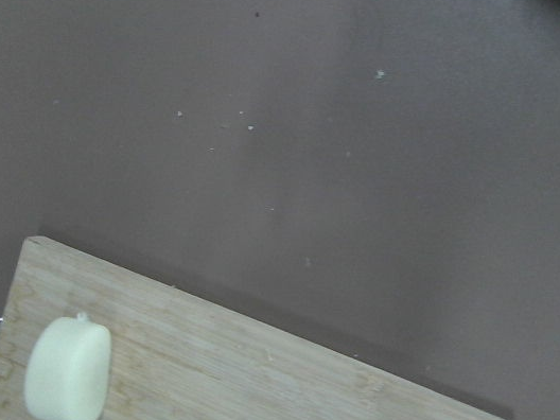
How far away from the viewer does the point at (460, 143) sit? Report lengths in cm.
roughly 29.6 centimetres
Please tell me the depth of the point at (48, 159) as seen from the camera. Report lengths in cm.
roughly 35.5 centimetres
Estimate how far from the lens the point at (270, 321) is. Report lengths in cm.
roughly 32.0 centimetres
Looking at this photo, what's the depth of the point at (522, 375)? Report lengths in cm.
roughly 29.0 centimetres
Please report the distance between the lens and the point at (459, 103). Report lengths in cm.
roughly 29.6 centimetres
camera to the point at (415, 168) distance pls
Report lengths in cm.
roughly 30.2 centimetres
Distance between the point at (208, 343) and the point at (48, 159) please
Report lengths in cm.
roughly 17.7 centimetres
